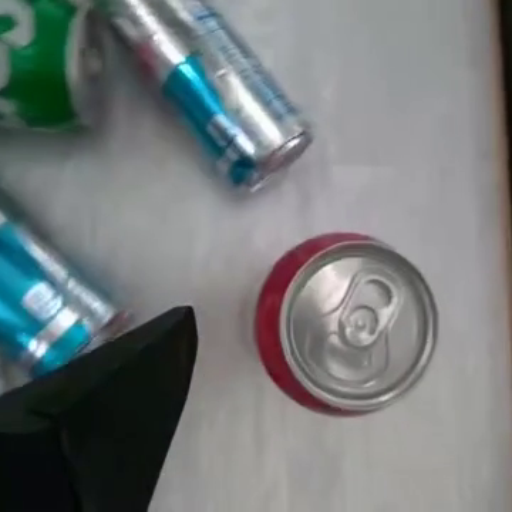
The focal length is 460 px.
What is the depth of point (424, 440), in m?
0.28
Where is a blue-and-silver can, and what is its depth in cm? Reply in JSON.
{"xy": [206, 71], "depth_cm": 22.6}
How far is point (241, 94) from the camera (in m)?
0.23
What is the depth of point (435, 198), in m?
0.31
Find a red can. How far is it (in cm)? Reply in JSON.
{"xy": [344, 312], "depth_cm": 15.6}
